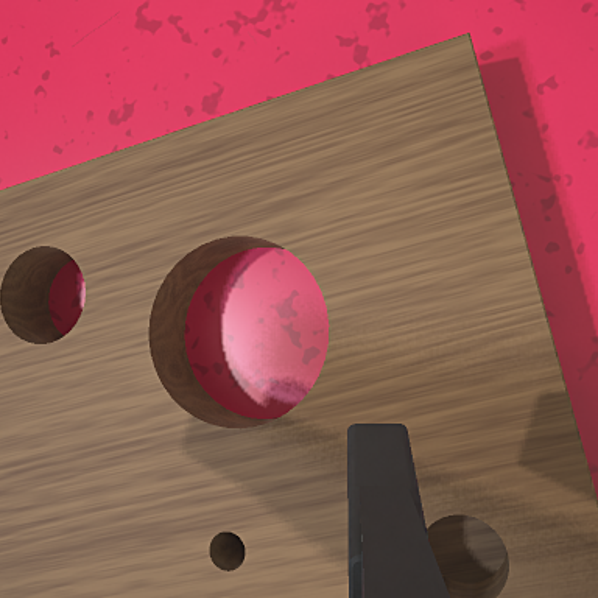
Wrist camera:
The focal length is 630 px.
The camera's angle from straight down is 18°.
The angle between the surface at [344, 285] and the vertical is 90°.
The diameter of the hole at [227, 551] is 0.010 metres.
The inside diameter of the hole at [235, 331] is 0.051 metres.
